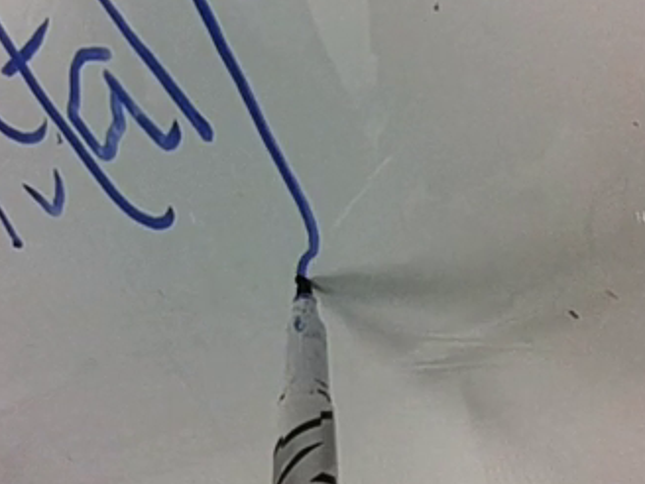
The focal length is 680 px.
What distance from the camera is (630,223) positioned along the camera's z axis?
12.1 cm

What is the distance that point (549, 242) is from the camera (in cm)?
12.8

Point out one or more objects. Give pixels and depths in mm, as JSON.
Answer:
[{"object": "marker", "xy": [301, 423], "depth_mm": 110}]

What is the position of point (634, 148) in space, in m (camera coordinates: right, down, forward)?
(0.056, -0.016, 0.113)

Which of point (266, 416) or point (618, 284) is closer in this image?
point (618, 284)

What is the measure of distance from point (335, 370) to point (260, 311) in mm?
23

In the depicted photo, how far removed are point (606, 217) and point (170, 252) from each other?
0.313 feet

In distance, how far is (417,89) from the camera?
0.386 feet

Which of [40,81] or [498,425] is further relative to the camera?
[498,425]

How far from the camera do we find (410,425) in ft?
0.548

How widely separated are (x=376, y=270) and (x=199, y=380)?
0.211 feet

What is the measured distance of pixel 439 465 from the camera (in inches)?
6.81

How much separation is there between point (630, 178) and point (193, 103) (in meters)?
0.085

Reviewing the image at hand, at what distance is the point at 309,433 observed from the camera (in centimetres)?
10.7

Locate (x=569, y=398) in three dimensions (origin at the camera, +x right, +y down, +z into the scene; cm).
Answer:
(5.7, 3.7, 15.0)

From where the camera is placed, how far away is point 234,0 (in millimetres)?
117

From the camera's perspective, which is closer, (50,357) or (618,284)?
(618,284)

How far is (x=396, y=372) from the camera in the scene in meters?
0.157
